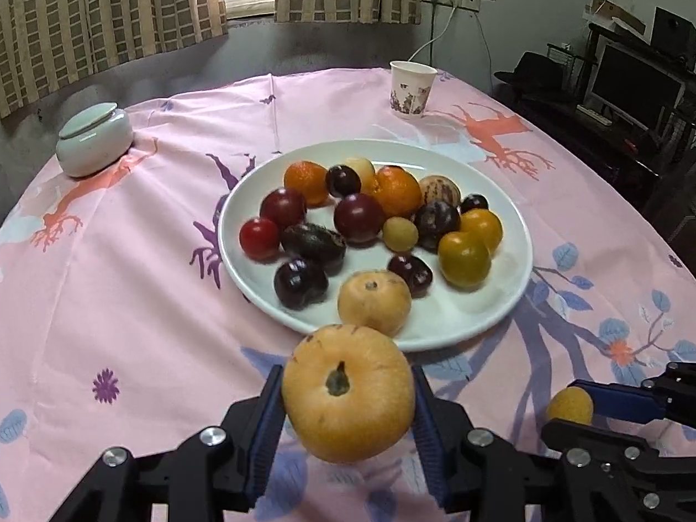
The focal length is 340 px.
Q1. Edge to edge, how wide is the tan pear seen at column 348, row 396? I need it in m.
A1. 0.04 meters.

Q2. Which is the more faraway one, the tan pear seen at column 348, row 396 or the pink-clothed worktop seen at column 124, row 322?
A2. The pink-clothed worktop.

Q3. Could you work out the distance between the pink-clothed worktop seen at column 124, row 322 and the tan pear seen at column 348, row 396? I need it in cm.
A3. 22 centimeters.

